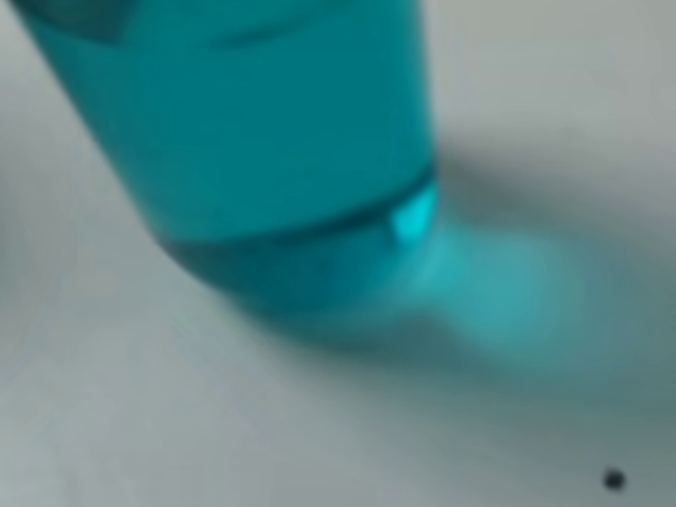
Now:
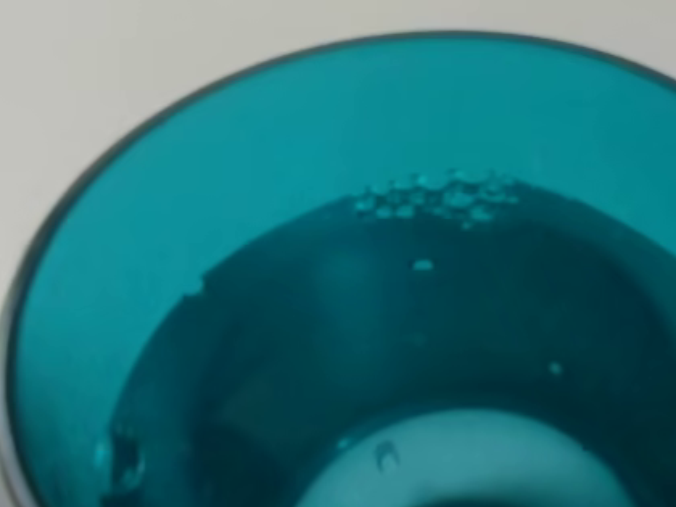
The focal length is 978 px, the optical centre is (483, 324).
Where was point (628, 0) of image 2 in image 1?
out of view
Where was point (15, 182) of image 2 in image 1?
out of view
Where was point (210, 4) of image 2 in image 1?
out of view
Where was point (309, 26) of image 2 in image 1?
out of view
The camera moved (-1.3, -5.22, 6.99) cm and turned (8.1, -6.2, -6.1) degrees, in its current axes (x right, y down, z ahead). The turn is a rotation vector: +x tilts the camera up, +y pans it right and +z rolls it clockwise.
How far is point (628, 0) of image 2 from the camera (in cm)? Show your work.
Match in image 1: out of view, so can't triangulate
Depth ≈ 27.8 cm
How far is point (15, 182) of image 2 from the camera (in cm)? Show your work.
Match in image 1: out of view, so can't triangulate
Depth ≈ 23.6 cm
